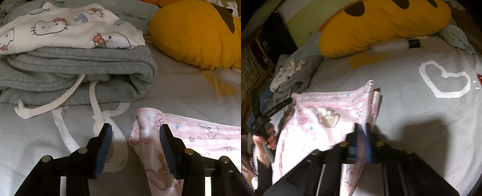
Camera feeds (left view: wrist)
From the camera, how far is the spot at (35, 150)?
4.4 in

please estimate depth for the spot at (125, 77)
7.8 in

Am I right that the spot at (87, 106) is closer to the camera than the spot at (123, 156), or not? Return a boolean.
False

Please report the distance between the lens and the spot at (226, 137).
5.3 in

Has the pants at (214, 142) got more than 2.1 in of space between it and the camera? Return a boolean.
True

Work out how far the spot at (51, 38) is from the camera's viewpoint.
4.7 in

